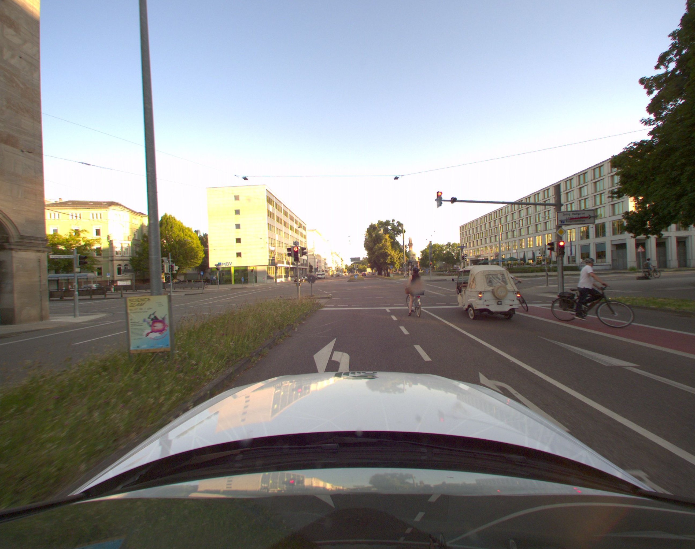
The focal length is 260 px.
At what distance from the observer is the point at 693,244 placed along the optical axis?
49932 mm

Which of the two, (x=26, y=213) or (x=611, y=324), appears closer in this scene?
(x=611, y=324)

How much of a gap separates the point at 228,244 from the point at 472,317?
204 feet

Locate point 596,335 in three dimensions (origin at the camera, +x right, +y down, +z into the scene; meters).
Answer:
(5.66, 1.42, 6.04)

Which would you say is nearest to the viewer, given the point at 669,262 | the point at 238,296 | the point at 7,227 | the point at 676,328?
the point at 676,328

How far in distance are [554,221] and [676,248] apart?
204 ft

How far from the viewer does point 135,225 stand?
185 feet

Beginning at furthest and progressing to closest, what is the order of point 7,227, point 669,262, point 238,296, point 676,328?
point 669,262
point 238,296
point 7,227
point 676,328

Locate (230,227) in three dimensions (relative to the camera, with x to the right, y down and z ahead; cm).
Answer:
(-2837, -1056, 6063)

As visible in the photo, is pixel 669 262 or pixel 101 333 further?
pixel 669 262

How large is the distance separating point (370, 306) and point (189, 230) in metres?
59.8

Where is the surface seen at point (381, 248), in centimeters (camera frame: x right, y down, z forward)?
(751, -626, 6725)

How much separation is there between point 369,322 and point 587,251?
246 ft

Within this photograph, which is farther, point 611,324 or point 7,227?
point 7,227

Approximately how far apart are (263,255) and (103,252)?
29890 millimetres

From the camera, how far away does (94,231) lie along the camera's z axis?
51.0 metres

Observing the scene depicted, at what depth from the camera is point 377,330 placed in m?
6.93

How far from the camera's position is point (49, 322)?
12032 millimetres

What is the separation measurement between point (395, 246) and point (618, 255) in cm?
4599

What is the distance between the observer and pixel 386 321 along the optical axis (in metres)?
8.31

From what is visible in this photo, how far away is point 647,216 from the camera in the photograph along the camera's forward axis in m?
14.4

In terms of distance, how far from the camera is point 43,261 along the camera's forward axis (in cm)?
1208

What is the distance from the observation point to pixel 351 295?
19037mm
